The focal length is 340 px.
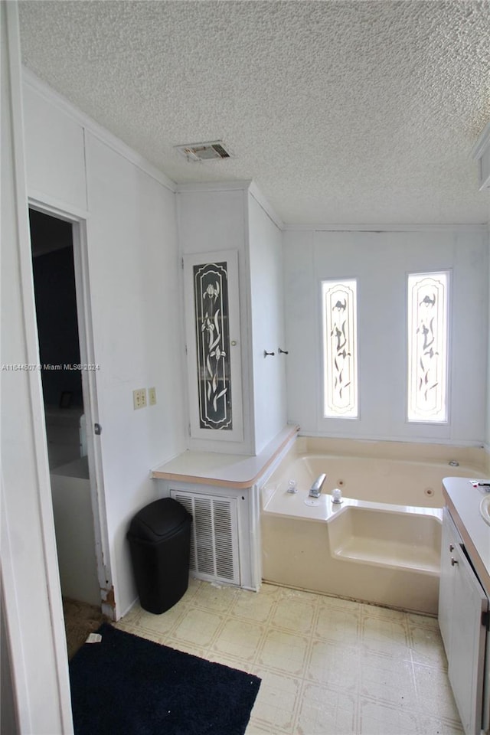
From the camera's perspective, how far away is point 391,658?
5.17 feet

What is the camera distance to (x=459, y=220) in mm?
2648

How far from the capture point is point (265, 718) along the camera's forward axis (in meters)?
1.34

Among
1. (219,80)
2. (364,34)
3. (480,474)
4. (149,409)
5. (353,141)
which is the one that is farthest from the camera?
(480,474)

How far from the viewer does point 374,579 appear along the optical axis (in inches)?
74.7

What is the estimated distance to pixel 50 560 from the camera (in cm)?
83

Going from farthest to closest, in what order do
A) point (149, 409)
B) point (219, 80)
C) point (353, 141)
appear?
point (149, 409), point (353, 141), point (219, 80)

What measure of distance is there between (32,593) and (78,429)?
4.72 ft

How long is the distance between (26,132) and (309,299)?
2270 mm

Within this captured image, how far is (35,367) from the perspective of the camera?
815mm

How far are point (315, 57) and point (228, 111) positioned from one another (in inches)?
16.9

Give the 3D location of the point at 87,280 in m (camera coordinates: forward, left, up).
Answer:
(1.62, 0.74, 0.41)

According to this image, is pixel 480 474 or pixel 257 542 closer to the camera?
pixel 257 542

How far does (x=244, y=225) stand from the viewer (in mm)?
2156

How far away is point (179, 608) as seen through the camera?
1.91 metres

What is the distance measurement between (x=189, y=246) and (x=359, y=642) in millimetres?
2408

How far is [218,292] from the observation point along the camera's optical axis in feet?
7.36

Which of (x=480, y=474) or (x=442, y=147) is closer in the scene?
(x=442, y=147)

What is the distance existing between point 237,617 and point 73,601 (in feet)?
3.09

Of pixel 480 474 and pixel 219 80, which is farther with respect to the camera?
pixel 480 474

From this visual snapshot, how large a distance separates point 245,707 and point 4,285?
1.75 metres

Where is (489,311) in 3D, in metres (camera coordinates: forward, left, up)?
(2.68, -1.91, 0.43)

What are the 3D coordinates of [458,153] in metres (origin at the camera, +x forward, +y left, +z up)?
(1.71, -1.06, 1.06)
